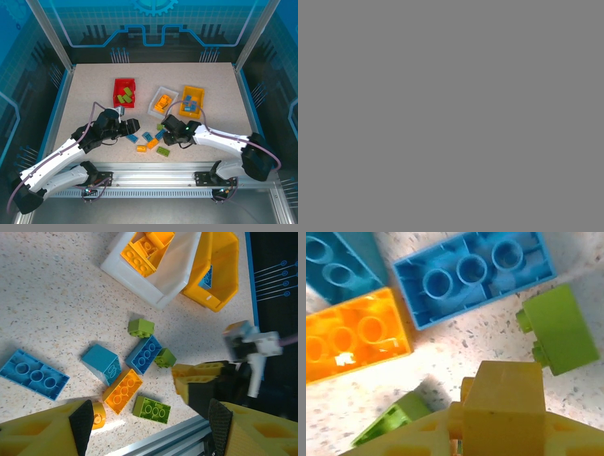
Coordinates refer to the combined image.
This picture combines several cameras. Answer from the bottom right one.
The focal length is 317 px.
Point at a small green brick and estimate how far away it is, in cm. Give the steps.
Pixel: (556, 328)
Edge pixels: (539, 294), (572, 369)
Apparent span = √((572 − 539)² + (369 − 294)²) = 82 px
Real span ≈ 3.1 cm
Depth = focal length × real span / apparent span = 317 × 3.1 / 82 = 12.0 cm
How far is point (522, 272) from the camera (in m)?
0.139
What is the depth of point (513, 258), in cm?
13.5
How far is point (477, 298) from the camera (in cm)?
14.5
